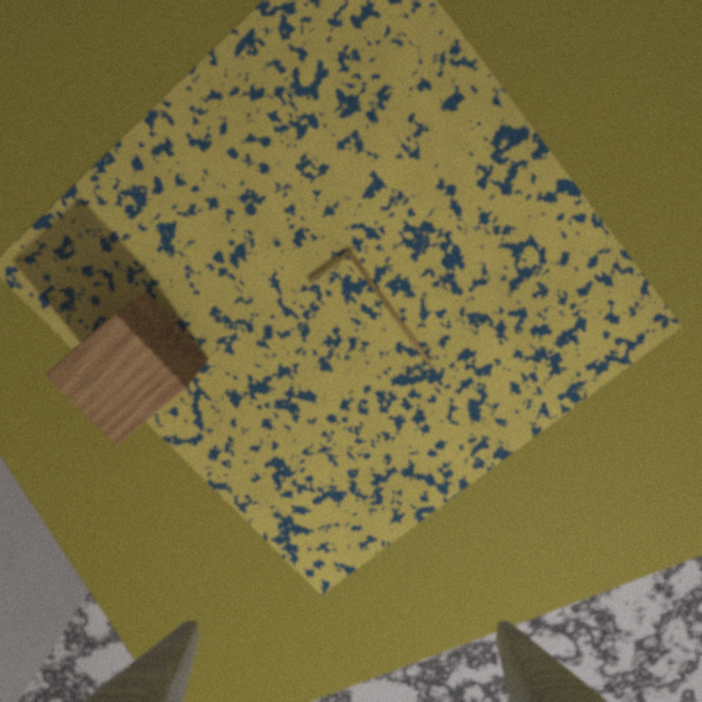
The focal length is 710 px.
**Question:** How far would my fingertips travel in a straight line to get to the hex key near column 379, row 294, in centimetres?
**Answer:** Roughly 27.7 cm.

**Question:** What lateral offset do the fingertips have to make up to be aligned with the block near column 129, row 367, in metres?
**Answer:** That's 0.121 m left.

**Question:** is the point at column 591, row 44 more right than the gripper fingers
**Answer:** yes

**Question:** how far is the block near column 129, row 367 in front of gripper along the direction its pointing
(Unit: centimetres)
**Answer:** Approx. 22.8 cm.

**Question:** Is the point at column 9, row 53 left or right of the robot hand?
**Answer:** Easy: left.

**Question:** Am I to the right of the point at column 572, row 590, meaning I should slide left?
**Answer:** no

